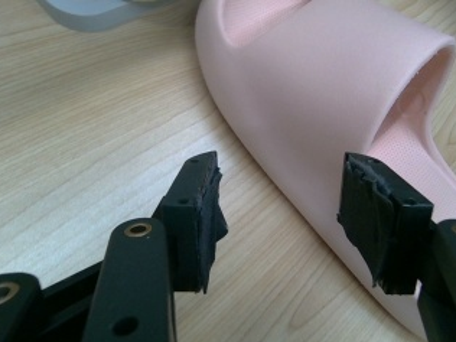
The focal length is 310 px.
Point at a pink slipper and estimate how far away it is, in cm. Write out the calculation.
Position in the image: (326, 68)
Edge pixels: (285, 192), (454, 45)
Size in pixels = sqrt((454 - 285)^2 + (192 - 45)^2) = 224 px
Physical size: about 10.6 cm
Depth = focal length * physical size / size in pixels = 310 * 10.6 / 224 = 14.7 cm
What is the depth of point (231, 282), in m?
0.15
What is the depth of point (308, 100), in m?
0.14
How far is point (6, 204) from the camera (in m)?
0.14
